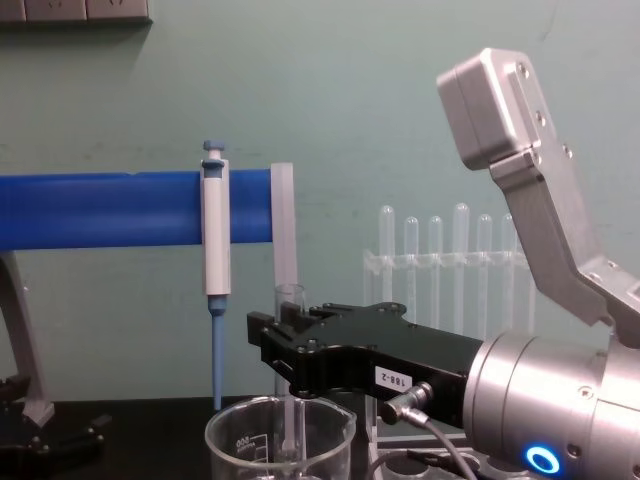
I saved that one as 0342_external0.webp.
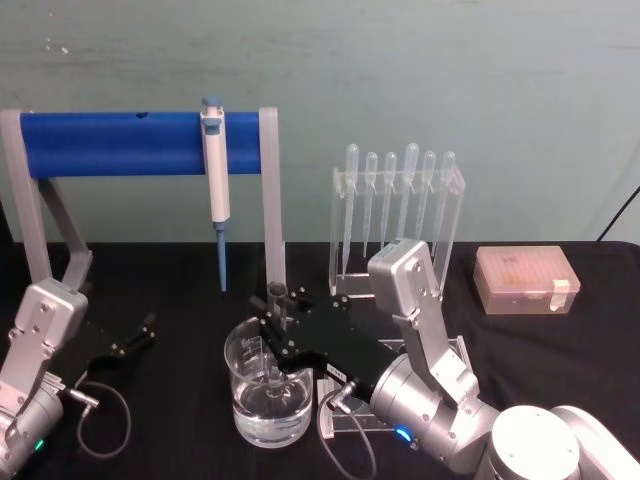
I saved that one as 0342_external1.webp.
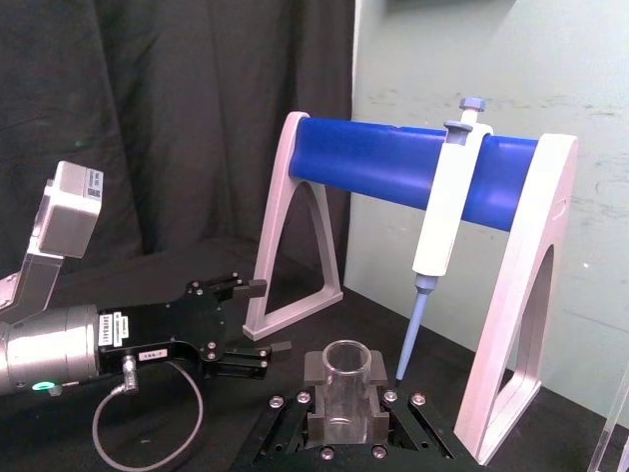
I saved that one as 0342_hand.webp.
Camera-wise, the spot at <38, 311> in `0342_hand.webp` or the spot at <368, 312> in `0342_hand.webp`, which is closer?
The spot at <38, 311> in `0342_hand.webp` is closer to the camera.

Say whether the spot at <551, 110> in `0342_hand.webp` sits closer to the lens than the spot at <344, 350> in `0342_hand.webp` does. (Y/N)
N.

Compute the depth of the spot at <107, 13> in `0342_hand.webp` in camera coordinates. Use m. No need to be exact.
I'd say 0.60 meters.

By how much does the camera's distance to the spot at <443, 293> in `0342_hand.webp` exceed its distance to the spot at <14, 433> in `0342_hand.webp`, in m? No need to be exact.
0.50 meters more distance.

